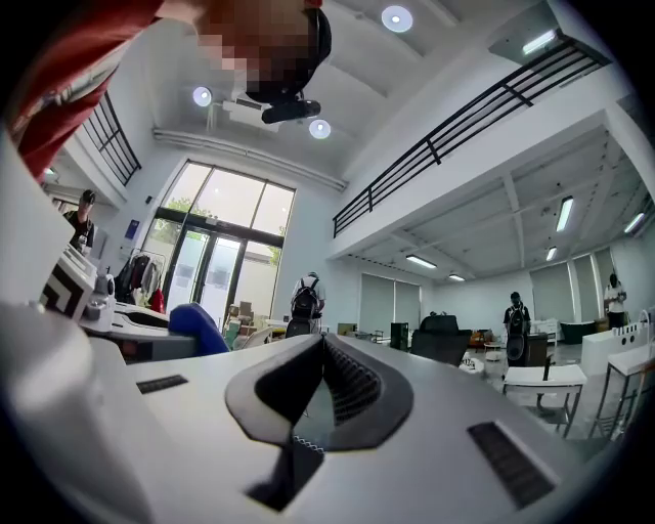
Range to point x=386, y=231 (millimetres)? about 2451 mm
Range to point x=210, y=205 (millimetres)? about 3330 mm
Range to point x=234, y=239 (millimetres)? about 3455 mm
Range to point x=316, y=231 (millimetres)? about 4146 mm
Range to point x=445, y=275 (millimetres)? about 5177 mm
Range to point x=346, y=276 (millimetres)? about 4238 mm
